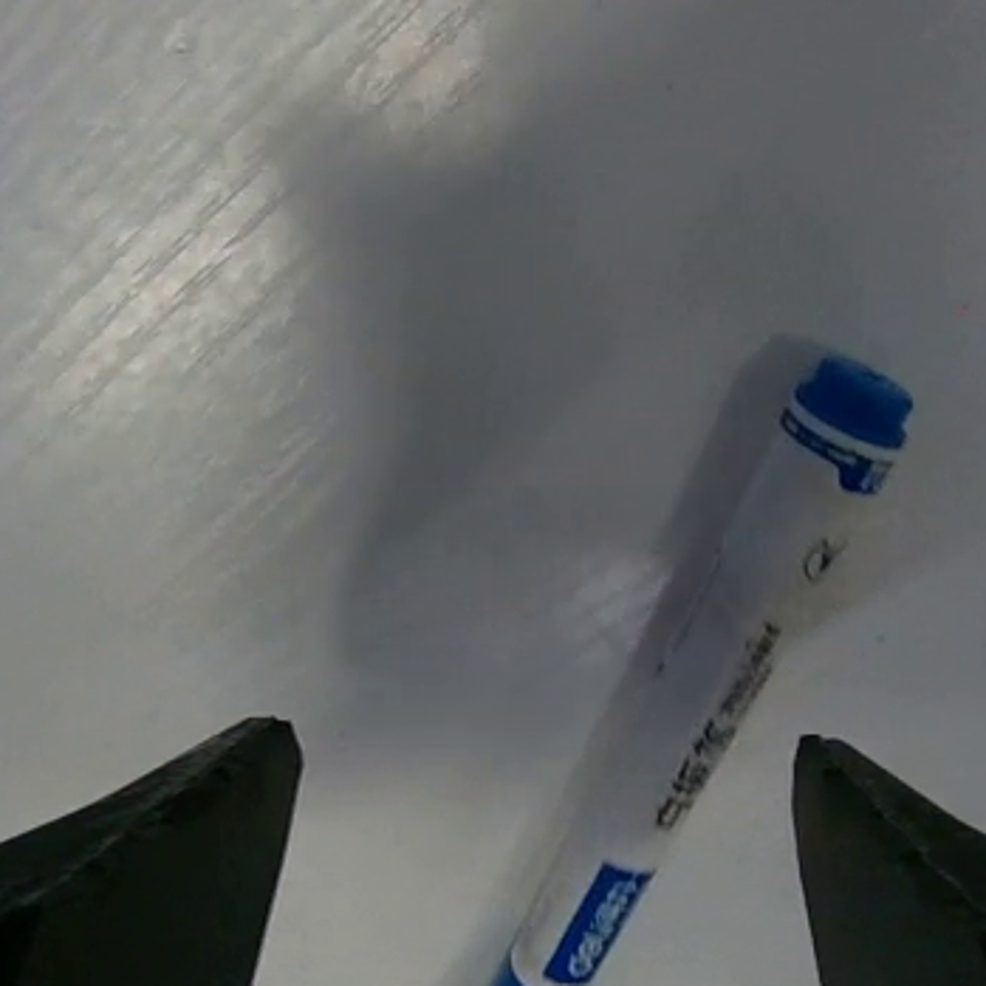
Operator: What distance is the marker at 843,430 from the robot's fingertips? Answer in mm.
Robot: 58 mm in a straight line.
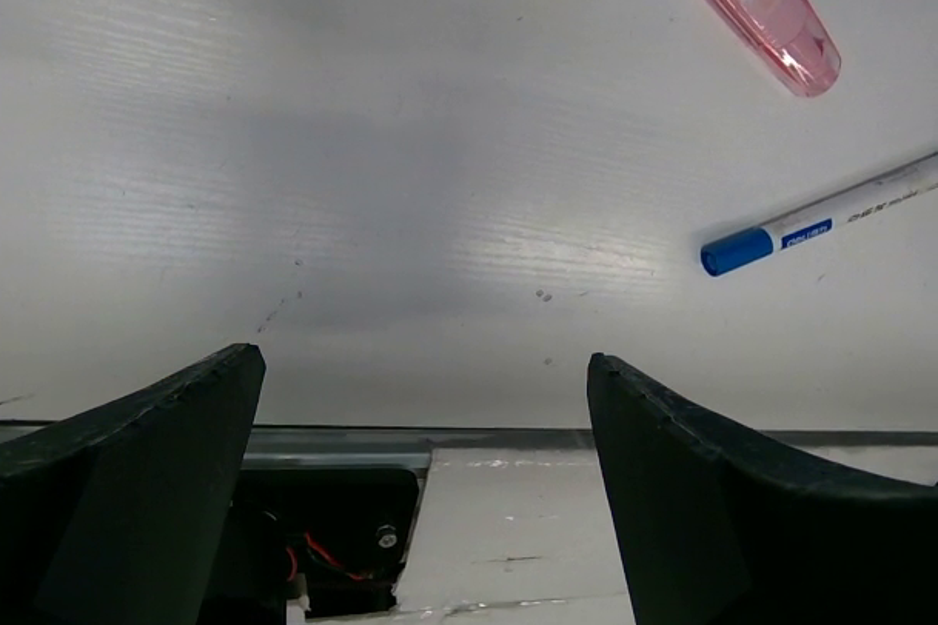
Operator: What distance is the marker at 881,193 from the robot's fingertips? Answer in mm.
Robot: 278 mm in a straight line.
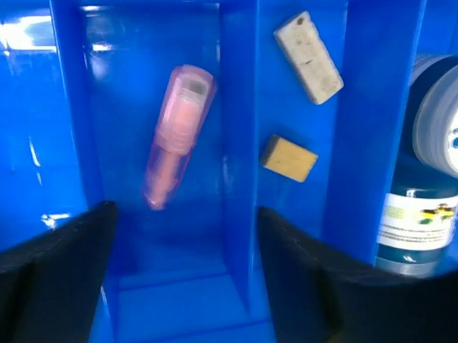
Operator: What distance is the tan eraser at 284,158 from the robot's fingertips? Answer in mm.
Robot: 96 mm in a straight line.
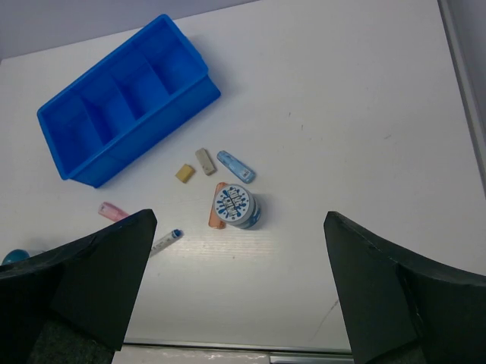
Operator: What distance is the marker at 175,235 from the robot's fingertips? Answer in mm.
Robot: 422 mm in a straight line.
